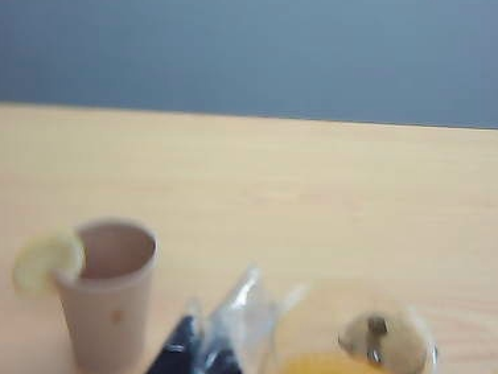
**If the gripper traveled in a straight line from the camera to each object, which trip would be longer, the beige paper cup or the goblet?**
the beige paper cup

**Is `depth(the goblet) - depth(the beige paper cup)` positive or negative?**
negative

**If this photo were rotated a quarter turn counterclockwise, would the beige paper cup end up below or above the goblet?**
below

**Suppose a coordinate system puts the beige paper cup at a higher x than the goblet. Toward which image side, right or left, does x increase?**
left

